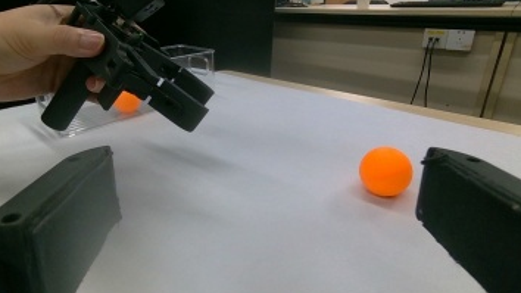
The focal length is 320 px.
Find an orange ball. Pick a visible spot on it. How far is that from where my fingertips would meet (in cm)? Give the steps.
Where the fingertips would meet: pixel (261, 155), depth ~ 11.2 cm
Orange ball: pixel (384, 170), depth ~ 24.4 cm
Forward = object depth - fingertip depth = 24.4 - 11.2 = 13.2 cm
Right of the fingertips ~ 10.5 cm
Down from the fingertips ~ 1.9 cm
Distance = sqrt(forward**2 + right**2 + down**2) = sqrt(13.2**2 + 10.5**2 + 1.9**2) = 17.0 cm
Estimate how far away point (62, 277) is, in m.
0.065
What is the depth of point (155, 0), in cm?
24.7
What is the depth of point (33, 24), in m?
0.222
